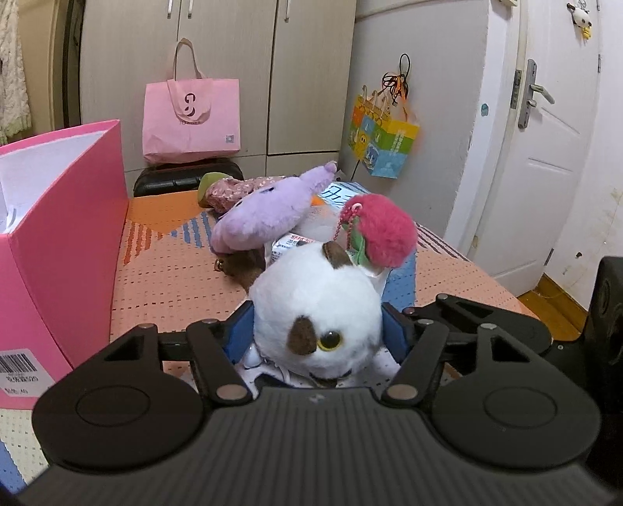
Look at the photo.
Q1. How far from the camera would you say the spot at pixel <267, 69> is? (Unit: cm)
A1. About 93.4 centimetres

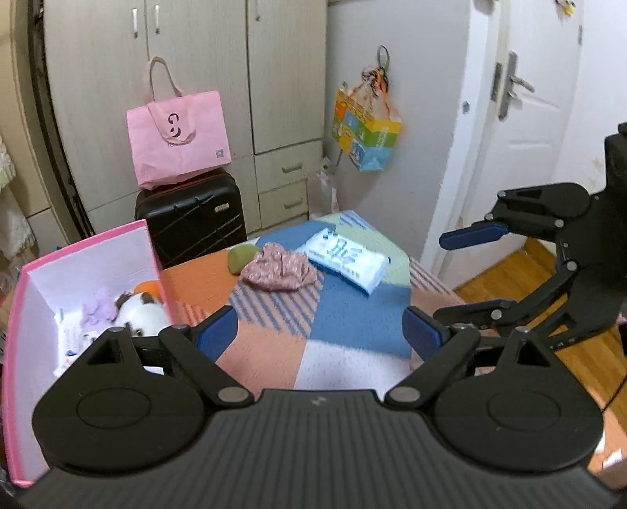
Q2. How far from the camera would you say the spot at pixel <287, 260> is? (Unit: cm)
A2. About 37.2 centimetres

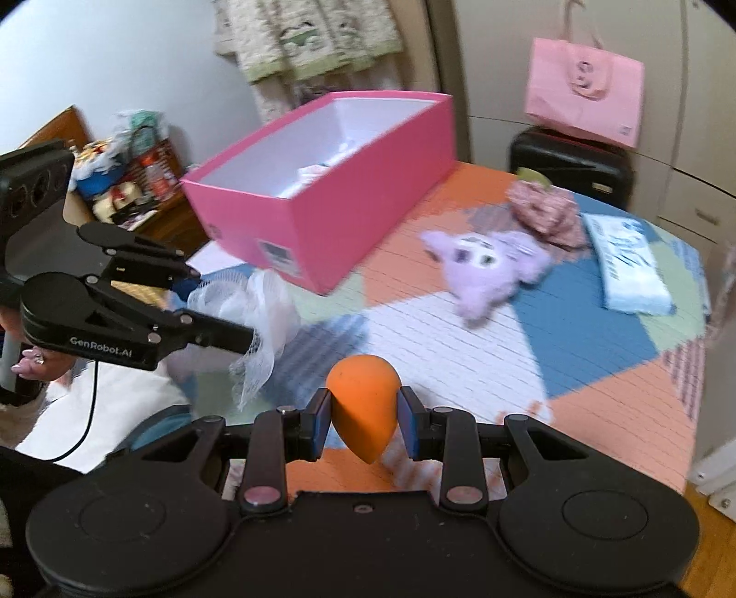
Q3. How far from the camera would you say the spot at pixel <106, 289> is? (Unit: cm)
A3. About 14.9 centimetres

